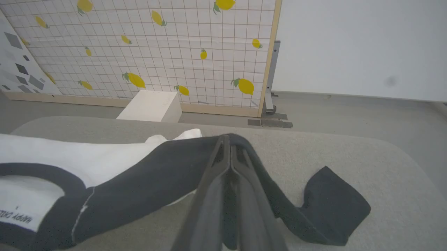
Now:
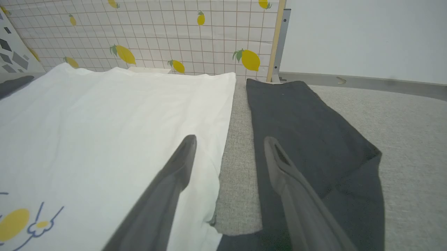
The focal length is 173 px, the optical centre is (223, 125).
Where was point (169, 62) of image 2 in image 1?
[175, 87]
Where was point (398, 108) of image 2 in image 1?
[341, 157]
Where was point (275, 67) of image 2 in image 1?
[267, 88]
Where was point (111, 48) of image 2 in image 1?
[123, 75]
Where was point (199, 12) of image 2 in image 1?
[202, 49]
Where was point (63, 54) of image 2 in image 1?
[78, 78]
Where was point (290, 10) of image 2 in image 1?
[279, 42]
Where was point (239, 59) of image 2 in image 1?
[236, 85]
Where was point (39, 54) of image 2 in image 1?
[55, 77]
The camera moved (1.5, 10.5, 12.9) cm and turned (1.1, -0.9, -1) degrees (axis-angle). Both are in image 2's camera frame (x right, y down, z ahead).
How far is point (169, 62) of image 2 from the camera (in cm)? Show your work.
Same point in image 1: (175, 87)
Lens distortion: small
Without the rotation = (175, 87) rotated by (-1.1, 0.9, 1) degrees = (179, 90)
Disparity in y = 90 - 62 = 28 px
Pixels from centre = 90 - 125 = -35 px
Depth = (focal length * move down - pixels from centre * move ahead) / disparity = (173 * 10.5 - (-35) * 12.9) / 28 = (1816.5 - (-451.5)) / 28 = 2268 / 28 = 81.0 cm
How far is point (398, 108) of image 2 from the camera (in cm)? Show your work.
Same point in image 1: (341, 157)
Lens distortion: too large to triangulate
Estimated depth ≈ 23.0 cm
